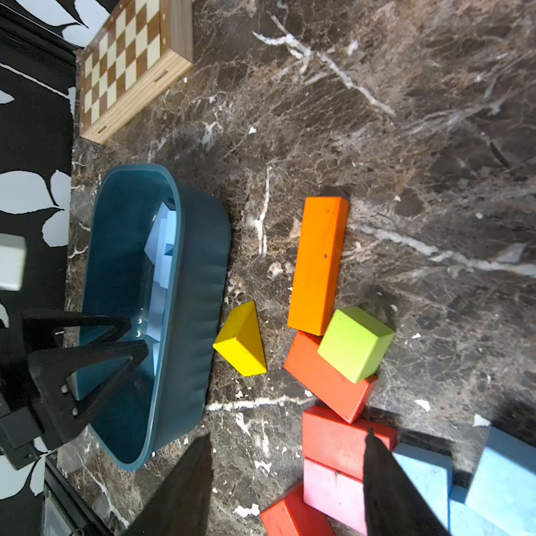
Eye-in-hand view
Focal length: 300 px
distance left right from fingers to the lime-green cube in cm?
right 4.0
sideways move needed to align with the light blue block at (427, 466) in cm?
right 7.6
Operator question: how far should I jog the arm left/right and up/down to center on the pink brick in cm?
right 3.0 and down 11.5
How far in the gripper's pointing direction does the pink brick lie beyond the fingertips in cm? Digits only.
5.4
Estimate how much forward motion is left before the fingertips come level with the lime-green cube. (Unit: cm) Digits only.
7.7
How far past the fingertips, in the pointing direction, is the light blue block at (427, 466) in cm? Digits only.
4.0
